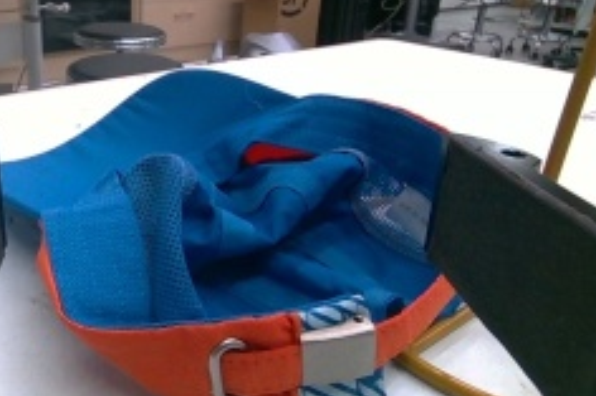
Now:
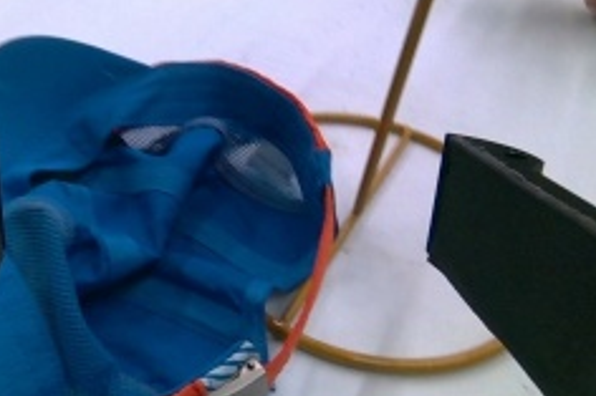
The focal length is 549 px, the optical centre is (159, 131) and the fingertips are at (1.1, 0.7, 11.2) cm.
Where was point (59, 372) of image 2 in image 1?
[145, 303]
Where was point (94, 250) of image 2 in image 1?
[208, 218]
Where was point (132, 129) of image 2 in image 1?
[270, 146]
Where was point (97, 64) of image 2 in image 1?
[247, 95]
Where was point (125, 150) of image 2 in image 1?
[259, 166]
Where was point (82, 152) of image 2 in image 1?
[216, 172]
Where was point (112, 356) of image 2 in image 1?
[202, 306]
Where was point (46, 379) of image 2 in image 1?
[132, 305]
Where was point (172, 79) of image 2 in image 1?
[319, 109]
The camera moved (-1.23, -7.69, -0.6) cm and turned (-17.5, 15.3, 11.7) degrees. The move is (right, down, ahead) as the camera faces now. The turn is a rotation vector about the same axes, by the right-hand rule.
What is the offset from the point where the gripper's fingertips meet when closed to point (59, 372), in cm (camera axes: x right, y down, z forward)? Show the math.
Same point in image 1: (145, 303)
Lens distortion: small
With the camera's turn undone = (145, 303) rotated by (17.5, -15.3, -11.7) degrees = (16, 147)
Parallax in y = 147 - 372 = -225 px
Pixels from centre = 147 - 131 = 16 px
Depth = (focal length * move down - pixels from centre * move ahead) / parallax = (549 * (-7.69) - 16 * (-0.6)) / (-225) = (-4221.81 - (-9.6)) / (-225) = -4212.21 / (-225) = 18.7 cm
Right of the camera = (x - centre x) * depth / focal length = (59 - 159) * 18.7 / 549 = -3.4 cm
Down from the camera = (y - centre y) * depth / focal length = (372 - 131) * 18.7 / 549 = 8.2 cm
Offset = (right, down, depth) - fingertips = (-3.4, 8.2, 18.7) - (1.1, 0.7, 11.2) = (-4.5, 7.5, 7.5) cm
Would the fingertips close on that exact spot? no
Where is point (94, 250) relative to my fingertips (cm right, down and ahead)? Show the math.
Same point in image 1: (208, 218)
Lens distortion: small
With the camera's turn undone = (208, 218) rotated by (17.5, -15.3, -11.7) degrees = (60, 53)
Parallax in y = 53 - 250 = -197 px
Pixels from centre = 53 - 131 = -78 px
Depth = (focal length * move down - pixels from centre * move ahead) / parallax = (549 * (-7.69) - (-78) * (-0.6)) / (-197) = (-4221.81 - 46.8) / (-197) = -4268.61 / (-197) = 21.7 cm
Right of the camera = (x - centre x) * depth / focal length = (94 - 159) * 21.7 / 549 = -2.6 cm
Down from the camera = (y - centre y) * depth / focal length = (250 - 131) * 21.7 / 549 = 4.7 cm
Offset = (right, down, depth) - fingertips = (-2.6, 4.7, 21.7) - (1.1, 0.7, 11.2) = (-3.7, 4.0, 10.5) cm
Would the fingertips close on that exact spot? no
